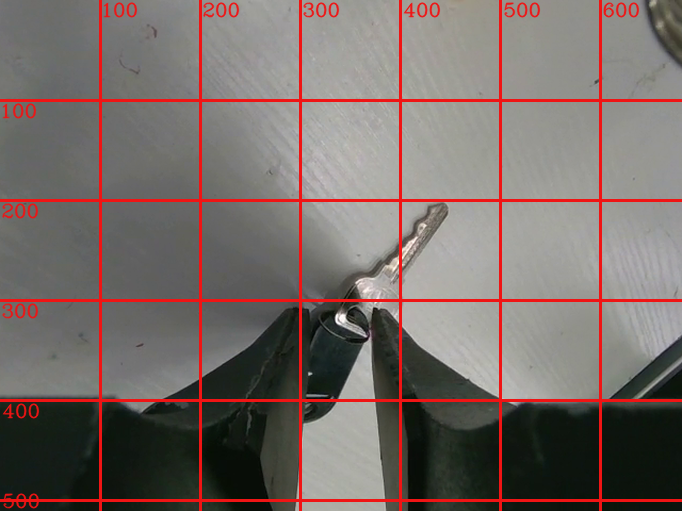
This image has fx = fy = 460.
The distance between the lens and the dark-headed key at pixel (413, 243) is 15.3 centimetres.
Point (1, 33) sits 9.2 centimetres from the camera.
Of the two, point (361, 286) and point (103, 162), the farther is point (361, 286).
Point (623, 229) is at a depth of 19.1 centimetres.
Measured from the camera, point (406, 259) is 15.5 centimetres away.
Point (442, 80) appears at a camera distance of 13.1 centimetres.
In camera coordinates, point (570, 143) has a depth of 15.9 centimetres.
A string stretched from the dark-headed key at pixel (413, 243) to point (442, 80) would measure 5.1 centimetres.
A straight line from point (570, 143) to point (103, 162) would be 14.5 centimetres long.
